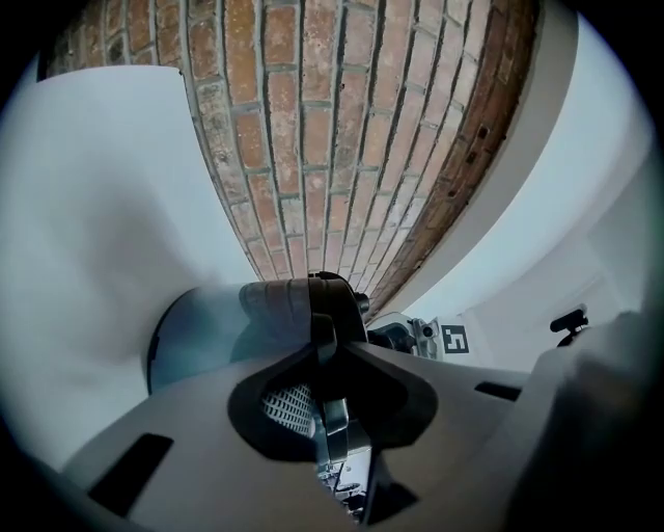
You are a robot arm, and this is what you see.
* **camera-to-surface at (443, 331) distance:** 8.5 inches
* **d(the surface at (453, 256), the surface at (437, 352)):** 15.3 inches
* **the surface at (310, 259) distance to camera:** 20.2 inches
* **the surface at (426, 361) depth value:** 2.4 inches
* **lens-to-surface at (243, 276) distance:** 16.4 inches
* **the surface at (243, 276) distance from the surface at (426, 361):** 18.0 inches
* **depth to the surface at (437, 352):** 8.1 inches
